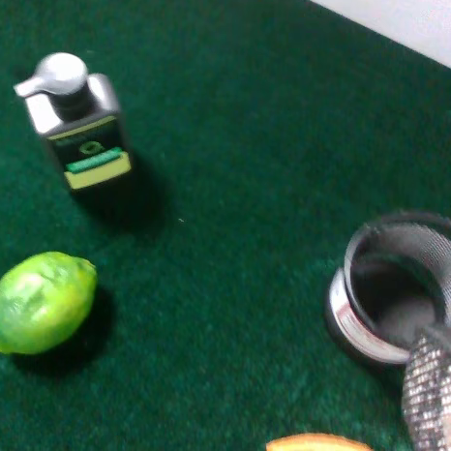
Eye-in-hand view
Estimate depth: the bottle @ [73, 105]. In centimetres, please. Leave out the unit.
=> 39.4
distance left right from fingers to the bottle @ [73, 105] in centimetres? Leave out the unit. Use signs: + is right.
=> -6.4
